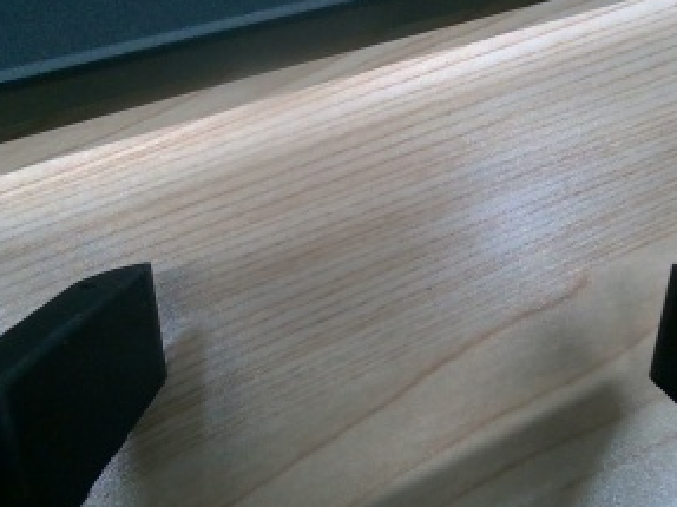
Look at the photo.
Say the depth of the surface at (267, 456).
Answer: ~4.9 in
I'm trying to tell which is farther from the camera, the surface at (496, 8) or the surface at (411, 288).
Answer: The surface at (496, 8)
I want to know how far the surface at (244, 100) is from the camera.
Answer: ~6.4 in
distance camera the surface at (430, 74)
Answer: ~6.7 in
